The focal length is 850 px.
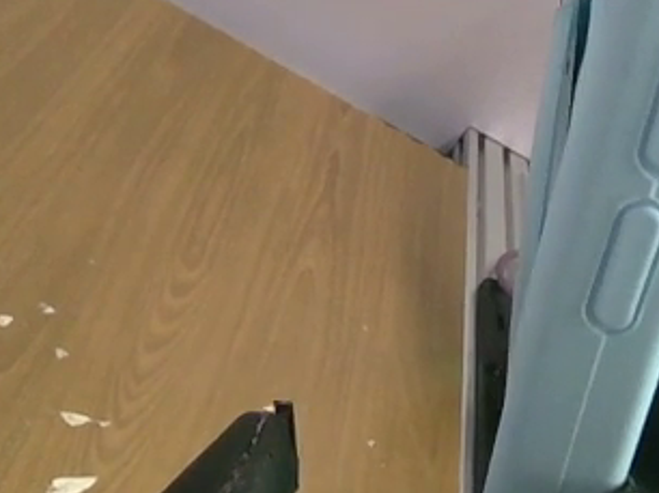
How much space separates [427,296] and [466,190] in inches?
6.18

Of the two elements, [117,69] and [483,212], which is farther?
[483,212]

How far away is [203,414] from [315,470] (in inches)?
2.67

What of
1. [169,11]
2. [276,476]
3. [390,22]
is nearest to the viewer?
[276,476]

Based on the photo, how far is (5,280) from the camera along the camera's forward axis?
454 millimetres

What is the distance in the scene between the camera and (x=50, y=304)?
457 mm

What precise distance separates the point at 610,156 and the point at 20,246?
45.1 centimetres

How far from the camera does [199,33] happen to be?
0.689 metres

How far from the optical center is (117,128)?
0.568 metres

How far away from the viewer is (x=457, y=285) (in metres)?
0.644

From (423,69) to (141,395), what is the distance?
0.430 metres

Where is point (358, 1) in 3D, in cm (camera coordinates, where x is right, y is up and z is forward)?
(2.5, 21.4, 72.1)

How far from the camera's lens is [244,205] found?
22.88 inches

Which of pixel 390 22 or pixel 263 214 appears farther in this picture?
pixel 390 22

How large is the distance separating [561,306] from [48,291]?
16.95 inches

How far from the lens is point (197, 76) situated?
0.649m

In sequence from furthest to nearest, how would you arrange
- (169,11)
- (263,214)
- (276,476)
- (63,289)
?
(169,11) → (263,214) → (63,289) → (276,476)

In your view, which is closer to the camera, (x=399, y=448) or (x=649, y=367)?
(x=649, y=367)

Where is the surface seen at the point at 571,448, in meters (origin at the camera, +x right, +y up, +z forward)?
(0.020, -0.016, 0.069)

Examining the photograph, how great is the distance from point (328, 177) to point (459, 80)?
0.196 metres

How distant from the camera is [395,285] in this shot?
607mm

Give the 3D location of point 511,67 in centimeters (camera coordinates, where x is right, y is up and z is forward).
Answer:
(16.8, 16.5, 75.7)

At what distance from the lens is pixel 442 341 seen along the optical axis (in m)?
0.592
